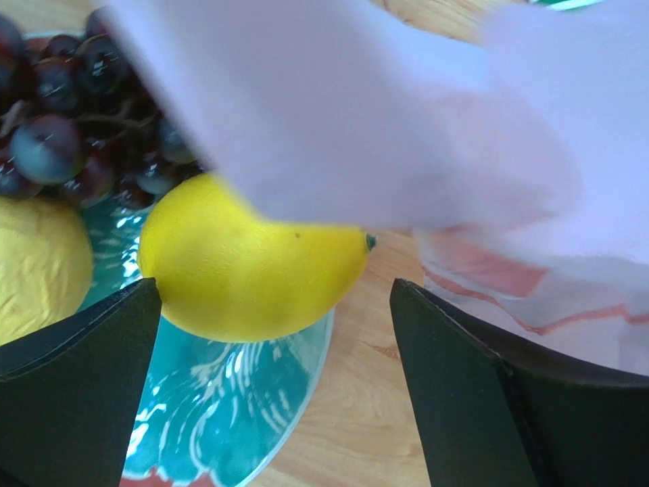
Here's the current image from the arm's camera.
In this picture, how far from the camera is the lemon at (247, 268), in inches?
5.5 inches
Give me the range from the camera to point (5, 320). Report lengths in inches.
5.3 inches
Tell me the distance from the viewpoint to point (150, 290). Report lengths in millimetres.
135 millimetres
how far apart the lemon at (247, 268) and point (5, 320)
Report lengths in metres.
0.084 metres
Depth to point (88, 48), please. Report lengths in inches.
5.5 inches
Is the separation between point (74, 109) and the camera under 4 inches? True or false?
false
